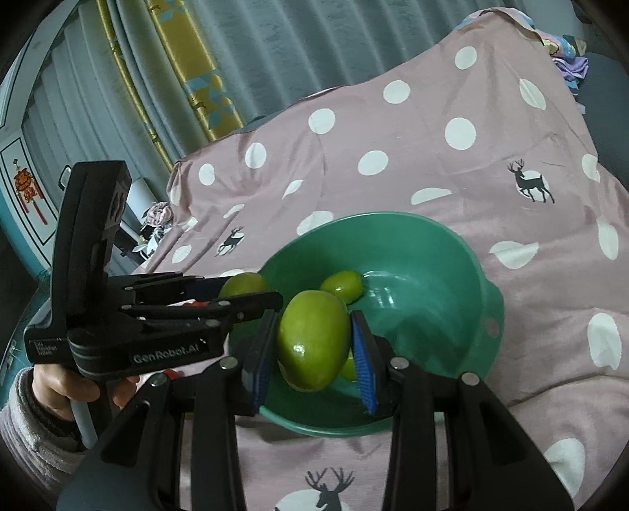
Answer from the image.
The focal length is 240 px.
Operator: what is distance of the spot at pixel 258,393 to the camera
Reply in plain English.
Robot: The camera is 0.069 metres from the spot at pixel 258,393.
Operator: Which one is closer to the lens, the bowl located at 393,216 or the spot at pixel 147,167, in this image? Reply in plain English.
Robot: The bowl located at 393,216 is in front.
Operator: closer one? the spot at pixel 431,389 / the spot at pixel 456,219
Reply in plain English.
Robot: Closer: the spot at pixel 431,389
Operator: The spot at pixel 282,250 further away than the spot at pixel 447,161?
Robot: no
